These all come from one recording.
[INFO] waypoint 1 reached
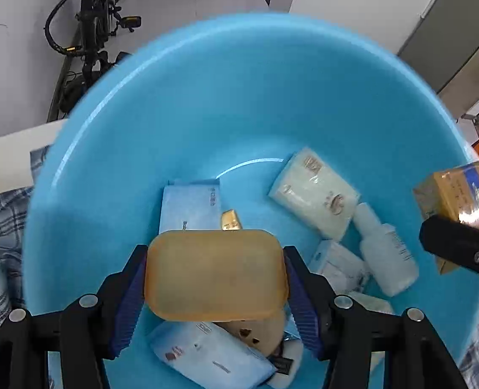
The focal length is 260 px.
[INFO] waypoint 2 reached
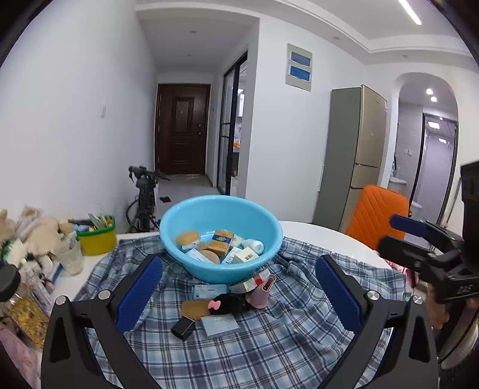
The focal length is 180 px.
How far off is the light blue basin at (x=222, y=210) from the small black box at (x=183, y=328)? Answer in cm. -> 37.3 centimetres.
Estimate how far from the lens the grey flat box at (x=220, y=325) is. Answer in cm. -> 28.7 centimetres.
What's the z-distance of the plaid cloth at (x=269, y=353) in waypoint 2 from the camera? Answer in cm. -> 24.6 centimetres.
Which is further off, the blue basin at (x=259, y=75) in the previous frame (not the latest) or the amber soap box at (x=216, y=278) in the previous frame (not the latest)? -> The blue basin.
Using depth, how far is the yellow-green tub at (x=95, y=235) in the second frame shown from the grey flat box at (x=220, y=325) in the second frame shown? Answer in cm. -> 41.6 centimetres.
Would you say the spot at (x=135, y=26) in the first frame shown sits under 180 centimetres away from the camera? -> Yes.
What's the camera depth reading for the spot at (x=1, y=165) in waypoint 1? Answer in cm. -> 20.6 centimetres.
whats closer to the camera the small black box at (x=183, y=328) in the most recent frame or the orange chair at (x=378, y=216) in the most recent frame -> The small black box.
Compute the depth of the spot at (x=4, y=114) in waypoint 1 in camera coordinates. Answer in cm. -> 59.7 centimetres.
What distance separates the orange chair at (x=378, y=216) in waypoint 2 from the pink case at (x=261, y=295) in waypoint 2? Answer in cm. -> 91.0 centimetres.
